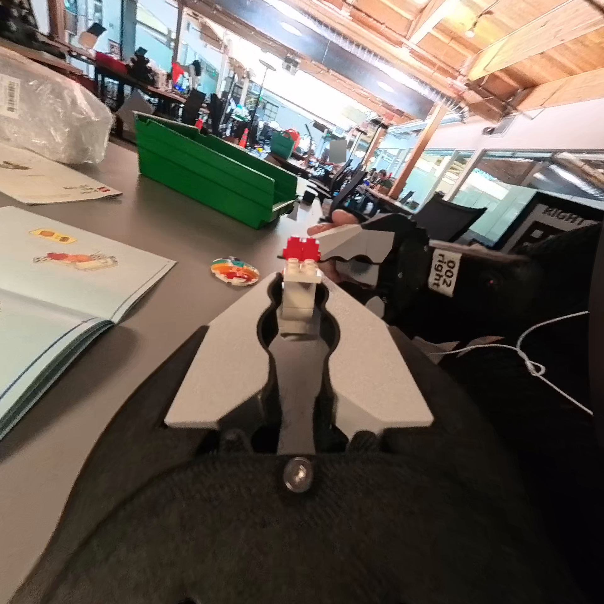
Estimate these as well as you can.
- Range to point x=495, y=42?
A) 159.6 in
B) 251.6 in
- A)
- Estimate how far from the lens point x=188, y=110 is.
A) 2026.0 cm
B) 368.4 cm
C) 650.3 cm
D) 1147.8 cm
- B)
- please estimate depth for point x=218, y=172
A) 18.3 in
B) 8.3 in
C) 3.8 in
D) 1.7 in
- A)
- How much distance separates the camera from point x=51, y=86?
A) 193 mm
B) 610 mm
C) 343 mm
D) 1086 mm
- C)
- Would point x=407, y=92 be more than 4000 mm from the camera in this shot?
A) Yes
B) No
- A)
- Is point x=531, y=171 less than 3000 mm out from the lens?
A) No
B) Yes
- A)
